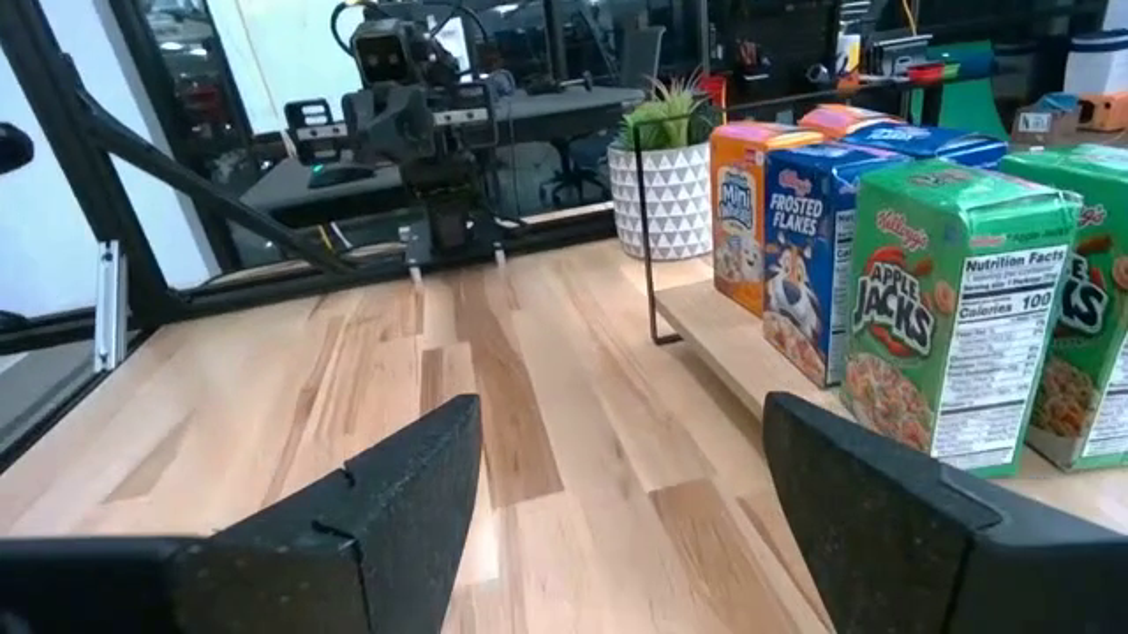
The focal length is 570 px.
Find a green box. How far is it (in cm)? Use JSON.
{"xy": [964, 229], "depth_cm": 19.5}
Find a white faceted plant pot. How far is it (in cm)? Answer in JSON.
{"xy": [675, 168], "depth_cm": 61.6}
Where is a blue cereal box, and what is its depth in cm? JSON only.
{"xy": [816, 169], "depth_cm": 28.6}
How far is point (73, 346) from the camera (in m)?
0.670
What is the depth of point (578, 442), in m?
0.381
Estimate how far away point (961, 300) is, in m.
0.203
